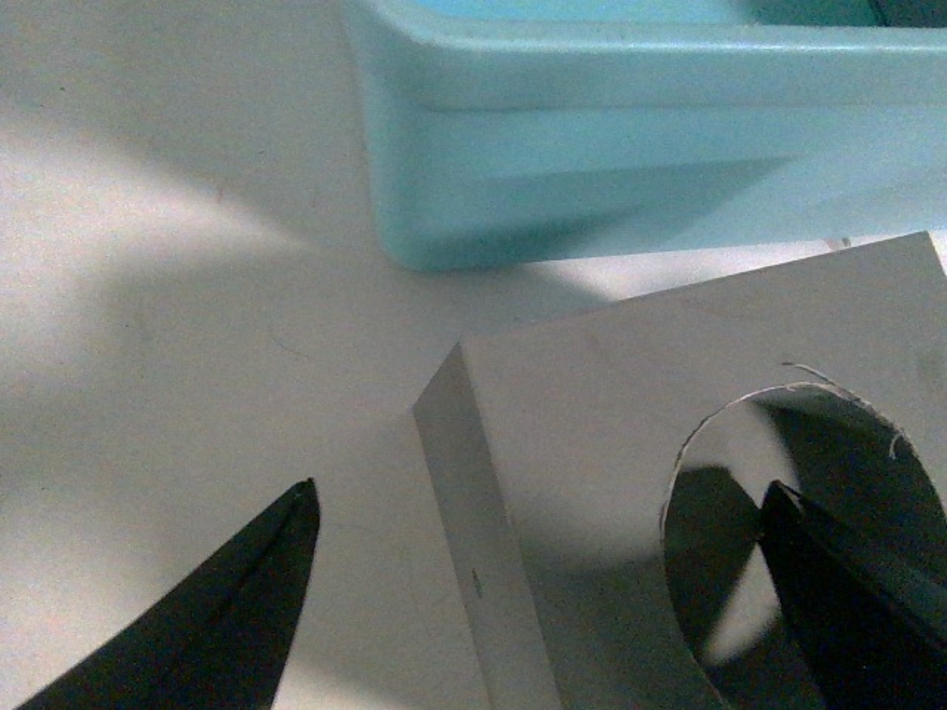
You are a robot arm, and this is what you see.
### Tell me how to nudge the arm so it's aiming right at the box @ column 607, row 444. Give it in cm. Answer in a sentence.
For the TCP to aim directly at the box @ column 607, row 444, the required in-plane correction is 1.0 cm to the right and 1.7 cm up.

